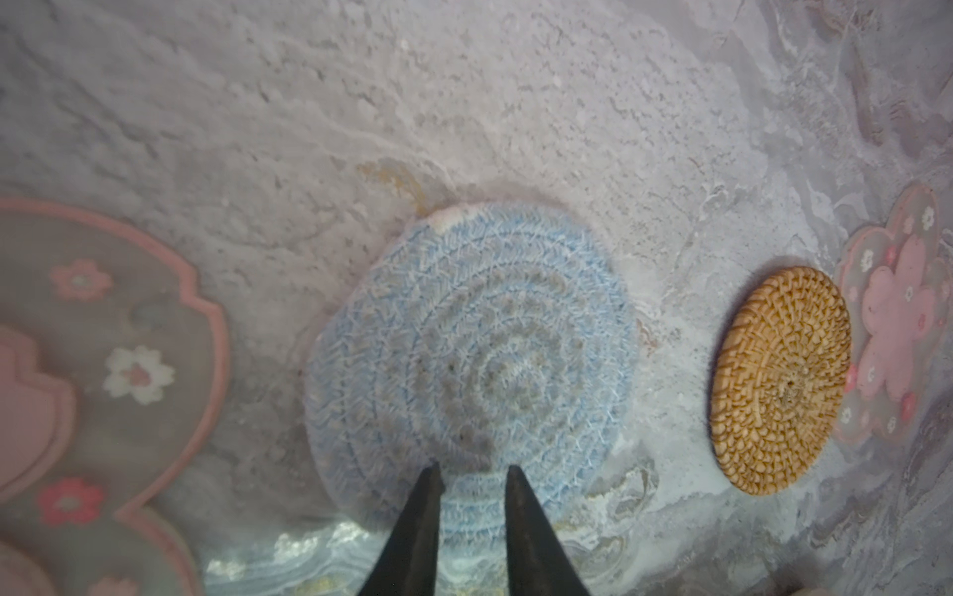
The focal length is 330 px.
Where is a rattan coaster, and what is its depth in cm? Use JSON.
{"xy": [785, 348], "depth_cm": 16.1}
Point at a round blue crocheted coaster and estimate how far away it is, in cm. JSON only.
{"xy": [471, 365], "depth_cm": 9.8}
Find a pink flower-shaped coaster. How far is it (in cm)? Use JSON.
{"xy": [114, 338], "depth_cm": 7.1}
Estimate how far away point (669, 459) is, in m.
0.145
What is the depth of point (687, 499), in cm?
15.3
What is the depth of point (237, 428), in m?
0.082
